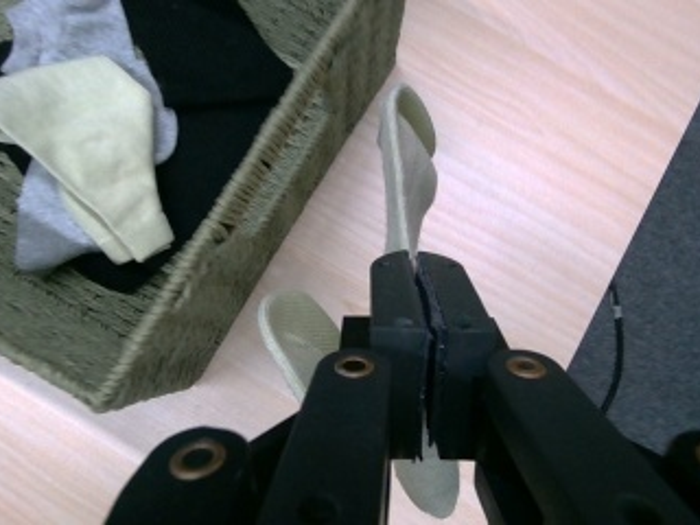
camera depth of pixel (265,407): 0.297 metres
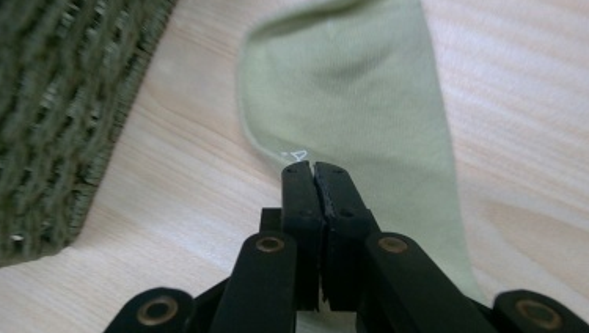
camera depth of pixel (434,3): 0.127 metres
